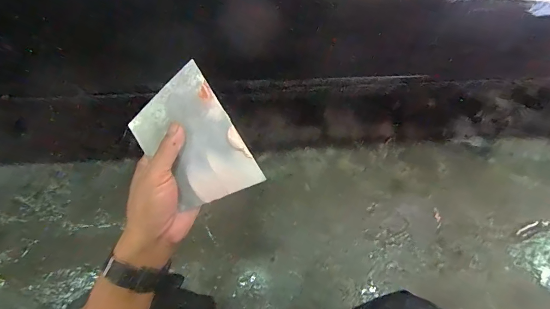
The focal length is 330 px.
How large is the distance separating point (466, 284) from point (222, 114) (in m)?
0.778

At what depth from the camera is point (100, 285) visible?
337 mm

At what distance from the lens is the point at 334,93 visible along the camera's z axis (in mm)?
938

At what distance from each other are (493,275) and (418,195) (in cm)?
24.7

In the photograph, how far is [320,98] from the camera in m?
0.935

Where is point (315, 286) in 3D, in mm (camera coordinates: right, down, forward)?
(99, 321, 791)

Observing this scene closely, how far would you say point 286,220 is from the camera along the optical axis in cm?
85.3

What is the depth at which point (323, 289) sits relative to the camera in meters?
0.786

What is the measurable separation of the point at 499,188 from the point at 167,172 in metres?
0.897

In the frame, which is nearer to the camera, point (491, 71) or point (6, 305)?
point (6, 305)

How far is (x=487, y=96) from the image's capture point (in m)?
0.958

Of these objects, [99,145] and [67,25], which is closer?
[67,25]

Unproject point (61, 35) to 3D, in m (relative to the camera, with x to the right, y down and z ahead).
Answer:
(-0.323, -0.180, 0.496)

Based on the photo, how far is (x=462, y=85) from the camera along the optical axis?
0.961 metres

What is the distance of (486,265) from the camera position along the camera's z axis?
31.11 inches

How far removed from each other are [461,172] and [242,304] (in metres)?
0.682

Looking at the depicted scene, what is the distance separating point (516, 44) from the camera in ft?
2.985

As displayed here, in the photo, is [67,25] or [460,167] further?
[460,167]

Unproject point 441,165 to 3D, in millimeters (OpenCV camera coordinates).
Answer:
(467, 30, 916)

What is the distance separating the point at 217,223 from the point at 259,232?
11.2 cm

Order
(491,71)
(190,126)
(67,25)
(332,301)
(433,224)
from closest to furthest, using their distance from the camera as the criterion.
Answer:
(190,126) → (67,25) → (332,301) → (433,224) → (491,71)

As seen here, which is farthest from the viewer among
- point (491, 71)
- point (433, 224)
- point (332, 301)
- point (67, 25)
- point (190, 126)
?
point (491, 71)

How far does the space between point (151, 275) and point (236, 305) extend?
478mm
